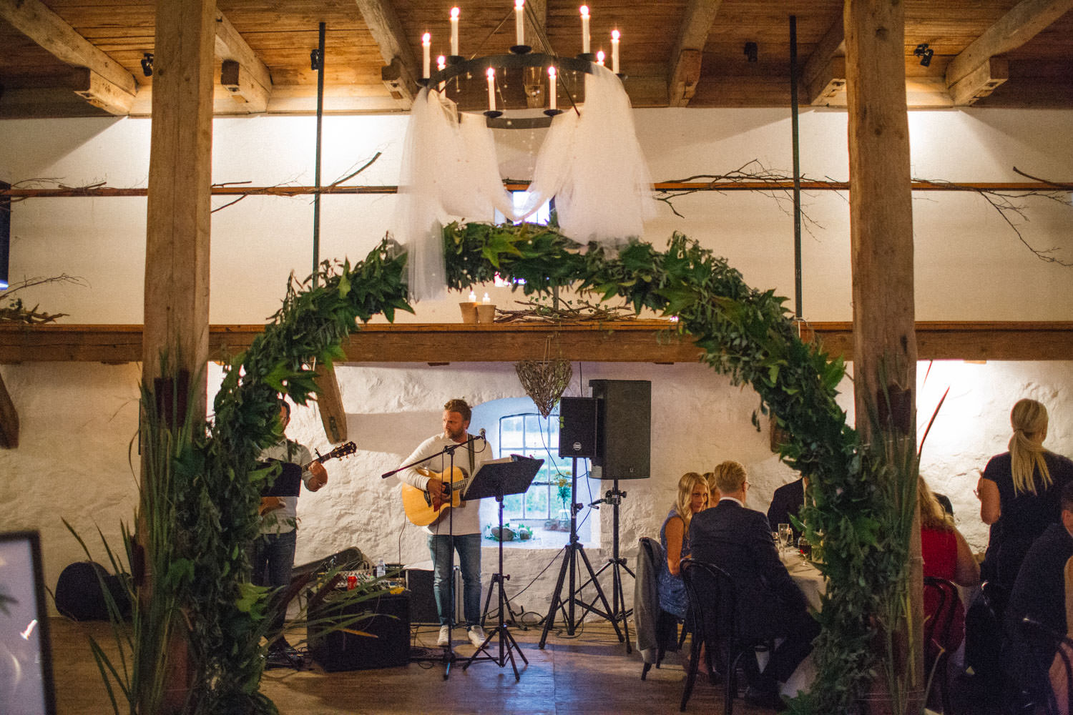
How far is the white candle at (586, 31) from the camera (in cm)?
275.2
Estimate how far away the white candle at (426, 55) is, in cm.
280.9
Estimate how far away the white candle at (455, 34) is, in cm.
275.4
